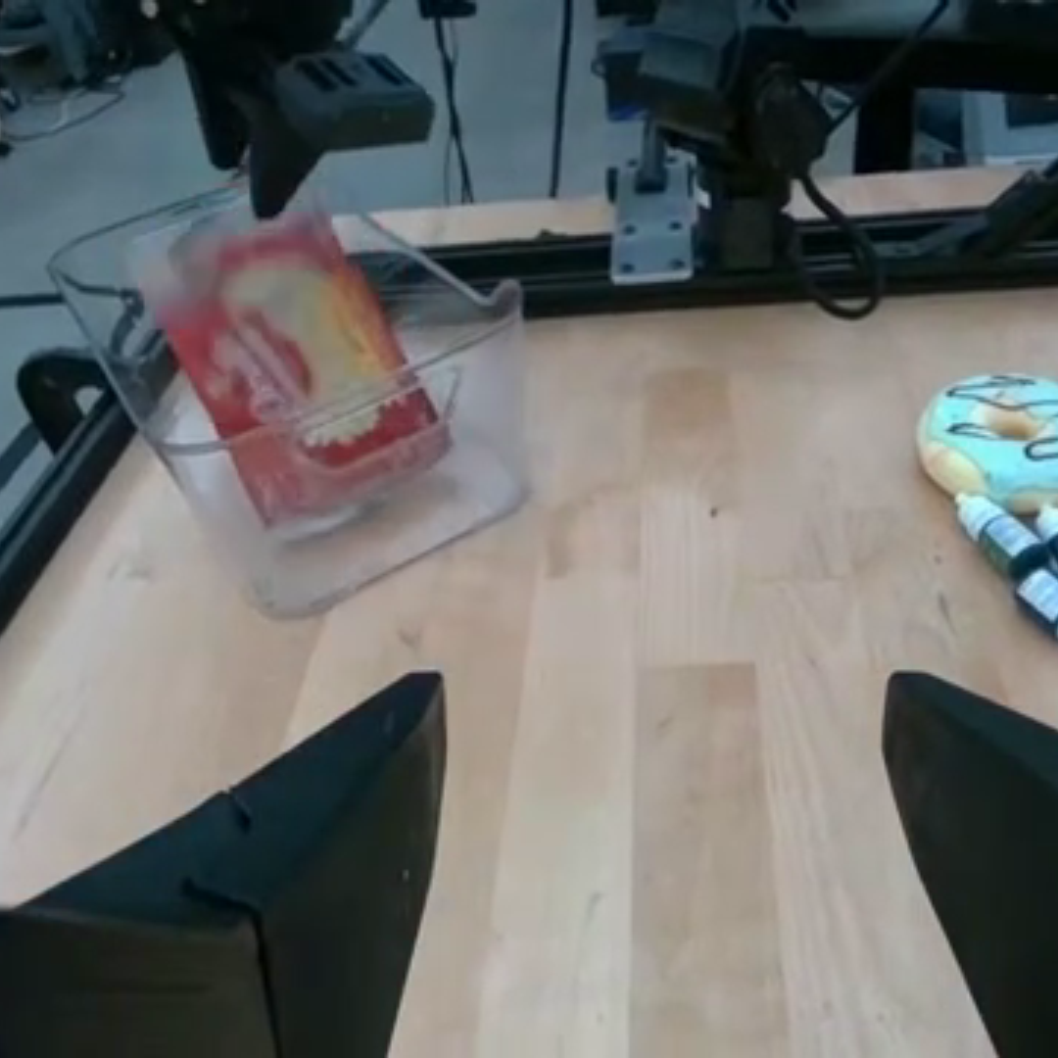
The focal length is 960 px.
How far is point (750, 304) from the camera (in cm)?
58.4
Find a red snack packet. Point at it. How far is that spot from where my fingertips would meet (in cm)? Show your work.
Where the fingertips would meet: at (663, 707), depth ≈ 11.0 cm
Red snack packet: at (283, 339), depth ≈ 43.8 cm
Forward = object depth − fingertip depth = 43.8 − 11.0 = 32.8 cm
Right of the fingertips ≈ -14.4 cm
Down from the fingertips ≈ -11.2 cm
Straight-line distance = √(forward² + right² + down²) = √(32.8² + (-14.4)² + (-11.2)²) = 37.5 cm
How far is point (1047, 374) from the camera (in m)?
0.50
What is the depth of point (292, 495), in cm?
41.1
